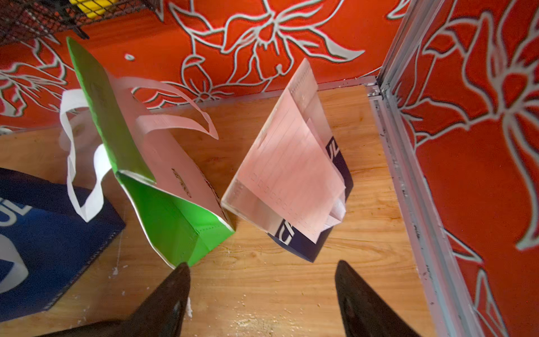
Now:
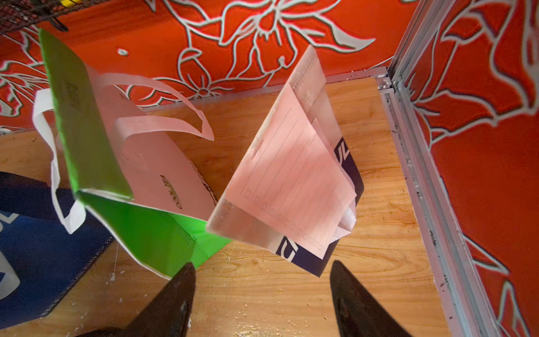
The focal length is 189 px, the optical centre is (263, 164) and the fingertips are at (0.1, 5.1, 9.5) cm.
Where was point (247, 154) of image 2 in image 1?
[254, 144]
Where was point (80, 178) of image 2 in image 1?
[118, 161]
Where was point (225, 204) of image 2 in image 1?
[237, 183]
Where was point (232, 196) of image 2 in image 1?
[242, 177]
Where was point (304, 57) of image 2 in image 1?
[301, 66]
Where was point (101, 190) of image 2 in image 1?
[133, 173]
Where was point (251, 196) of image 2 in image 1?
[256, 179]
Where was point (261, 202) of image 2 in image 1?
[264, 185]
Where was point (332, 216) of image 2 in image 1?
[323, 204]
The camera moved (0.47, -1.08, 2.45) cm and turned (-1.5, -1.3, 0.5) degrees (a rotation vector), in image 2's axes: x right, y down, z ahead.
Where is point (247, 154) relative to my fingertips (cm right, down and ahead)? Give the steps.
Match in image 1: (254, 144)
Lens distortion: small
Corrected for the turn = (254, 144) rotated by (1.5, 1.3, -0.5) degrees = (258, 139)
Disparity in y = 139 − 154 = -15 px
Pixels from centre = 139 − 164 = -25 px
Depth = (focal length × move down − pixels from centre × move ahead) ÷ disparity = (189 × (-1.08) − (-25) × 2.45) ÷ (-15) = (-204.12 − (-61.25)) ÷ (-15) = -142.87 ÷ (-15) = 9.5 cm
Right of the camera = (x − centre x) × depth ÷ focal length = (247 − 263) × 9.5 ÷ 189 = -0.8 cm
Down from the camera = (y − centre y) × depth ÷ focal length = (154 − 164) × 9.5 ÷ 189 = -0.5 cm
Offset = (right, down, depth) − fingertips = (-0.8, -0.5, 9.5) − (0.1, 5.1, 9.5) = (-0.9, -5.6, 0.0) cm
Between the fingers? no
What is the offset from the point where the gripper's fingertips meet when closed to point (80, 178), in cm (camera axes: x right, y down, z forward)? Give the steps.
Match in image 1: (118, 161)
Lens distortion: small
Corrected for the turn = (118, 161) rotated by (1.5, 1.3, -0.5) degrees = (125, 157)
Disparity in x = 125 − 80 = 45 px
Pixels from centre = 125 − 263 = -138 px
Depth = (focal length × move right − pixels from centre × move ahead) ÷ disparity = (189 × 0.47 − (-138) × 2.45) ÷ 45 = (88.83 − (-338.1)) ÷ 45 = 426.93 ÷ 45 = 9.5 cm
Right of the camera = (x − centre x) × depth ÷ focal length = (80 − 263) × 9.5 ÷ 189 = -9.2 cm
Down from the camera = (y − centre y) × depth ÷ focal length = (178 − 164) × 9.5 ÷ 189 = 0.7 cm
Offset = (right, down, depth) − fingertips = (-9.2, 0.7, 9.5) − (0.1, 5.1, 9.5) = (-9.3, -4.4, 0.0) cm
Between the fingers? no
